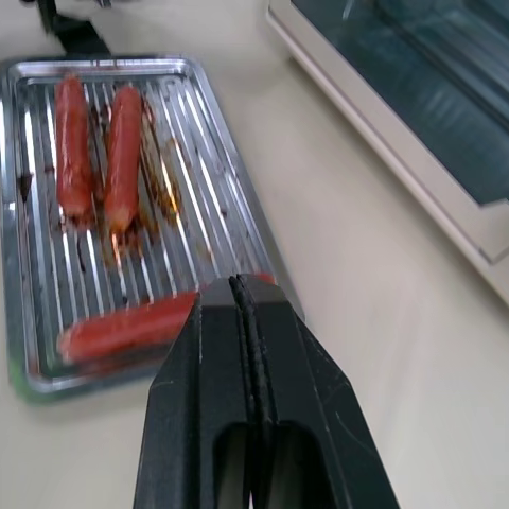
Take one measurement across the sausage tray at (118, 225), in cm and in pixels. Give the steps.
Actual size ≈ 14.7 cm
Opposite edges: (1, 232), (265, 218)
Size in pixels = sqrt((265 - 1)^2 + (232 - 218)^2) = 264 px
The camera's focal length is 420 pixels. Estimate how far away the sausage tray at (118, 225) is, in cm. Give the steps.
Depth = focal length * actual size / size in pixels = 420 * 14.7 / 264 = 23.4 cm
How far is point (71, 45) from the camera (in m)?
0.313
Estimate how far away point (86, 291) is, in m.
0.214
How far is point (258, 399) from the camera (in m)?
0.060
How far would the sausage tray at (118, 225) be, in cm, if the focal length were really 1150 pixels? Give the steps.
Depth = focal length * actual size / size in pixels = 1150 * 14.7 / 264 = 64.0 cm
